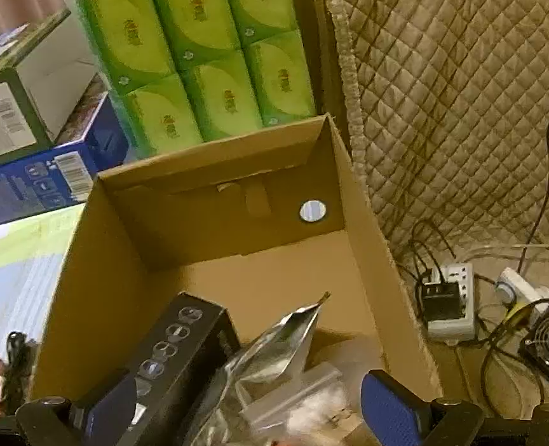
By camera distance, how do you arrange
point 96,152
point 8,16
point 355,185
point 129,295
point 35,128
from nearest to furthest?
1. point 355,185
2. point 129,295
3. point 35,128
4. point 96,152
5. point 8,16

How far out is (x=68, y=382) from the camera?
0.895ft

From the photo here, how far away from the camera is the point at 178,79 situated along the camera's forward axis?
0.546 metres

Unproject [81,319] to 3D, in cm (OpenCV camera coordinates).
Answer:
(-13.8, 6.8, 31.6)

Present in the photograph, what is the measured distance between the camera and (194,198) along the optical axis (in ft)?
1.390

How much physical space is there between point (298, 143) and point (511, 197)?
554mm

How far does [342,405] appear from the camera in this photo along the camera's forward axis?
263 mm

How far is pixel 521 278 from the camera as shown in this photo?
27.90 inches

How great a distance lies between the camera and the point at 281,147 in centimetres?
39.8

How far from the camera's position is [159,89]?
0.543 metres

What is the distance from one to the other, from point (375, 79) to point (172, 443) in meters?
0.559

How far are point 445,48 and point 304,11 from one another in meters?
0.210

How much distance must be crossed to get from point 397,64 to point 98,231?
48.1 centimetres

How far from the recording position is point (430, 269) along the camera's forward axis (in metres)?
0.779

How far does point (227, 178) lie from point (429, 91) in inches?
15.83

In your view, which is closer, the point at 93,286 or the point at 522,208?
the point at 93,286

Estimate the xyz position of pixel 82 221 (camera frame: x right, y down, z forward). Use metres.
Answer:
(-0.151, -0.003, 0.357)

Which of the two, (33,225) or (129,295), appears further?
(33,225)

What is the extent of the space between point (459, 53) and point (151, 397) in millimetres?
623

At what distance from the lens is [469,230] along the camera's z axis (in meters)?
0.821

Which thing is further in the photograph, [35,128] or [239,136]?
[35,128]

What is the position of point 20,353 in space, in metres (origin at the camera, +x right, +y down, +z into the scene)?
(-0.249, 0.124, 0.407)

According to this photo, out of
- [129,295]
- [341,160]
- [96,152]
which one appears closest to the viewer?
[341,160]
